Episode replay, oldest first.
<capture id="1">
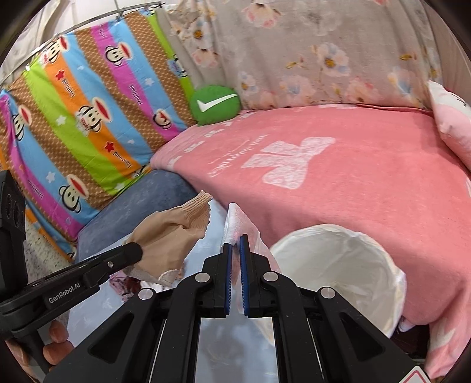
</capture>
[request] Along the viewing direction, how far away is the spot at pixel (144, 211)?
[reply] 0.754 m
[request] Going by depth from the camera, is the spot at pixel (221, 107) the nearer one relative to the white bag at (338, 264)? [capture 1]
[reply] No
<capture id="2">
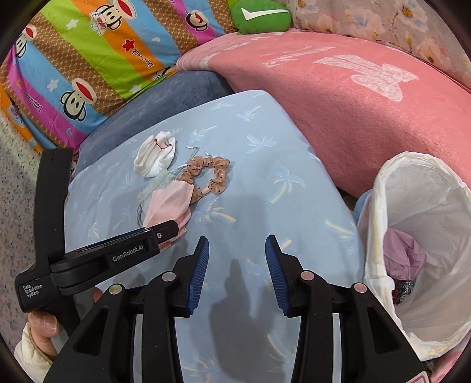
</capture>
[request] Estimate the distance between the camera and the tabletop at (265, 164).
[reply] 0.230 m
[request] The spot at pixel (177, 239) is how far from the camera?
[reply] 0.202 m
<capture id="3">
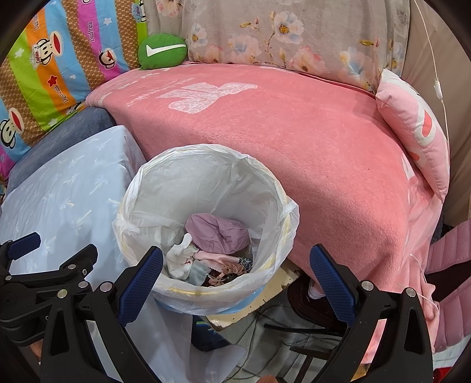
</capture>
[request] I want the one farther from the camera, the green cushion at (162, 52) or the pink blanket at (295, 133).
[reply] The green cushion
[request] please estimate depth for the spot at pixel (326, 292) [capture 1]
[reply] 0.065 m
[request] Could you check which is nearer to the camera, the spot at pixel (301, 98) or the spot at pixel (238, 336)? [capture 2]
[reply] The spot at pixel (238, 336)
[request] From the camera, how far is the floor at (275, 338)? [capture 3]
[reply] 0.661 m
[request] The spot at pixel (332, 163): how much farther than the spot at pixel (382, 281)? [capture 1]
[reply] 0.196 m
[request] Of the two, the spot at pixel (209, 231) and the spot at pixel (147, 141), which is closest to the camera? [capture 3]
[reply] The spot at pixel (209, 231)
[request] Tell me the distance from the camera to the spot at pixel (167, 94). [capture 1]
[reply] 1.008 m
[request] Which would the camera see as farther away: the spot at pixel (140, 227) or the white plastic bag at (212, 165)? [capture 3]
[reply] The white plastic bag at (212, 165)
